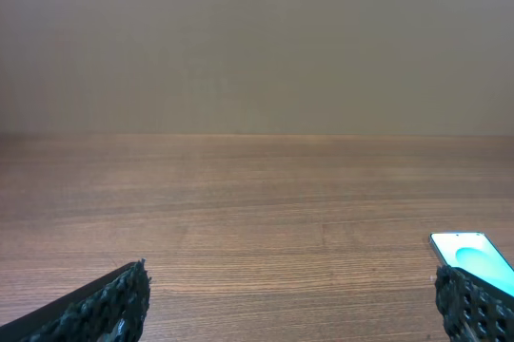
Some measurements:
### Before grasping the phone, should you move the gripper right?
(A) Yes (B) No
A

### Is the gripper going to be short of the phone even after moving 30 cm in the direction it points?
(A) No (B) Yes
A

